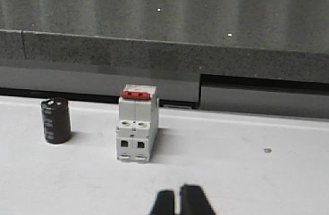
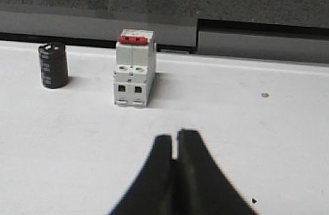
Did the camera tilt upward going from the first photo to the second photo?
no

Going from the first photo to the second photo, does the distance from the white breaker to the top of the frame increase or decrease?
decrease

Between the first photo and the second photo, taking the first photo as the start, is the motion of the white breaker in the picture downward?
no

